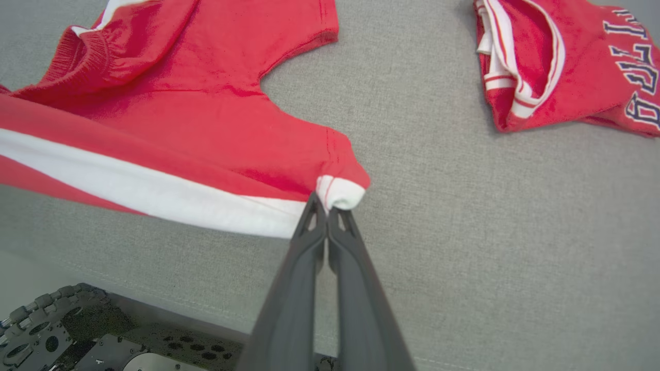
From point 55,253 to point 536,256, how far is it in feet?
1.385

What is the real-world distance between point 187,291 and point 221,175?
10.6 centimetres

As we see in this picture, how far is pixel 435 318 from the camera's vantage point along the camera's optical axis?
0.198m

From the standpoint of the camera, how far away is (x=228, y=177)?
0.182 metres

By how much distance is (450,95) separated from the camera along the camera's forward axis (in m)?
0.241

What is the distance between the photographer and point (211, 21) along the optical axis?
0.806 ft

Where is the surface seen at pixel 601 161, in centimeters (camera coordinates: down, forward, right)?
(-2.0, 23.1, 26.2)

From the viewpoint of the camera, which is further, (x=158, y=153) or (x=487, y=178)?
(x=487, y=178)

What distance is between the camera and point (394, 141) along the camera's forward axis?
0.749ft

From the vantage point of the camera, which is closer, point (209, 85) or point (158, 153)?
point (158, 153)

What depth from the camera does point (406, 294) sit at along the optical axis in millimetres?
201

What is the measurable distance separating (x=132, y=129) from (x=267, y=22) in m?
0.160

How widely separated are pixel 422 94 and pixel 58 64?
1.111 feet

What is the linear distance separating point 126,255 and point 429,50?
344 mm

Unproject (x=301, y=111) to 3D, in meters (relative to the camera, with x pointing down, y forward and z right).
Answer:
(-0.066, 0.235, -0.025)

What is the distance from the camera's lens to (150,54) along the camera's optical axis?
0.743 ft

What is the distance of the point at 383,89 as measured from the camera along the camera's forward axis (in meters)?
0.241

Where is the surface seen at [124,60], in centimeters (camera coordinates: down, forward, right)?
(-10.9, 22.0, -18.3)

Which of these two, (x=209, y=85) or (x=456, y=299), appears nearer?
(x=456, y=299)

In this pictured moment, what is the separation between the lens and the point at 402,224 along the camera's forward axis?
21.3cm

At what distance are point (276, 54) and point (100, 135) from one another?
0.524 ft
